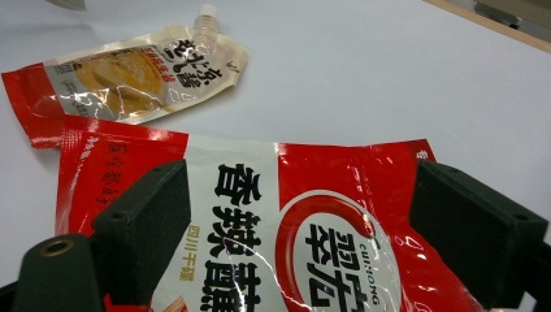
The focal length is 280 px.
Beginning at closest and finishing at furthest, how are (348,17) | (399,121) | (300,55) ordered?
(399,121) → (300,55) → (348,17)

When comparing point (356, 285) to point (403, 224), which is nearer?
point (356, 285)

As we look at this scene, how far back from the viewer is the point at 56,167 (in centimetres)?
16.3

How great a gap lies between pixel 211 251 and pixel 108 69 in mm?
142

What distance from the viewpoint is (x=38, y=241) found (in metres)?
0.137

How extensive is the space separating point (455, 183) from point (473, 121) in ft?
0.620

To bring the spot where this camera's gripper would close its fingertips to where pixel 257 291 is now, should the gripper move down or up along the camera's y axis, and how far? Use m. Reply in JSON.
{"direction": "down", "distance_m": 0.057}

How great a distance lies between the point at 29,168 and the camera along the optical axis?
16.0 cm

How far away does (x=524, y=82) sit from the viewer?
27.2 centimetres

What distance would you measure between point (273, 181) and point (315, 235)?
0.041 metres

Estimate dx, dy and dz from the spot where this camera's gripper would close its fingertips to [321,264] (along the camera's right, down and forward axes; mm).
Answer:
(15, 49, 30)

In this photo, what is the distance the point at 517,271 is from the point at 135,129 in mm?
178

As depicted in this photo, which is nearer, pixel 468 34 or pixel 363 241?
pixel 363 241

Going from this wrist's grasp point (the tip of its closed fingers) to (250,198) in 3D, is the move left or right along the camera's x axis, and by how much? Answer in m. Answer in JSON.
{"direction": "left", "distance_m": 0.023}

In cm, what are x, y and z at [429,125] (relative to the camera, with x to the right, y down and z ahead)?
(12.1, -2.4, 22.0)

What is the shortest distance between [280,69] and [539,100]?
9.41 inches

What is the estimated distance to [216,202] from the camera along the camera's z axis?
0.152 meters

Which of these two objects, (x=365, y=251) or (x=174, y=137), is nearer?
(x=365, y=251)

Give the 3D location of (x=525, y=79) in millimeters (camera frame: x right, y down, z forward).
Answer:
(246, -74, 275)

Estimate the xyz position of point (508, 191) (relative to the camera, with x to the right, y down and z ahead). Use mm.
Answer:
(158, 24, 189)

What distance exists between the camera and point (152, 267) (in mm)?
63

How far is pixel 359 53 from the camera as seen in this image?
0.270 meters

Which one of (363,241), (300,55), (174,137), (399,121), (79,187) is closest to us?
(79,187)

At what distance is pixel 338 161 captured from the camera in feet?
0.610

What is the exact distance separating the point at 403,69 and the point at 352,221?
0.570ft

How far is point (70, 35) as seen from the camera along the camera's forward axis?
9.40 inches

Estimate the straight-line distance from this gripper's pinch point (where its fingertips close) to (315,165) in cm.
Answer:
7.2
